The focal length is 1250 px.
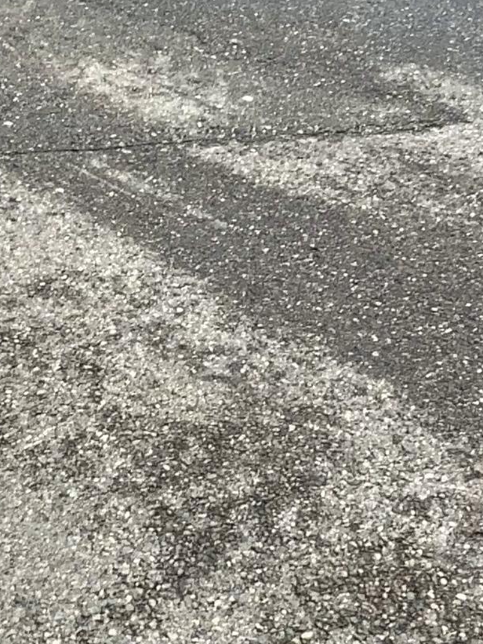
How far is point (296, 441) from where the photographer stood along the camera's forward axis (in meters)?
2.52

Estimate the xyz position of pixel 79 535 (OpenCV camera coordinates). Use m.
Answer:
(-0.29, 0.38, 2.25)

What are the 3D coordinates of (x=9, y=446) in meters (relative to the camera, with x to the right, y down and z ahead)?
(-0.45, 0.24, 2.42)

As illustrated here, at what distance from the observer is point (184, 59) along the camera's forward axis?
13.6 ft

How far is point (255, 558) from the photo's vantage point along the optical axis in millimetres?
2236

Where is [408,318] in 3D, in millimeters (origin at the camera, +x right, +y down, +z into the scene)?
(388, -10, 2931)

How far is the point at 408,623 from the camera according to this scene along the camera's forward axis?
7.01 feet

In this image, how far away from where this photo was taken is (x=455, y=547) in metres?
2.31

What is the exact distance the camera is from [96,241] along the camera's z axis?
310 centimetres

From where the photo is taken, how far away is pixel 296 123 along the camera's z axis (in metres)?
3.80

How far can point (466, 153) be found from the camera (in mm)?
3723

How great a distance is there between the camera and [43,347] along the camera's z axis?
2.70 meters

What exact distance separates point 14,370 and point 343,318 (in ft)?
2.55
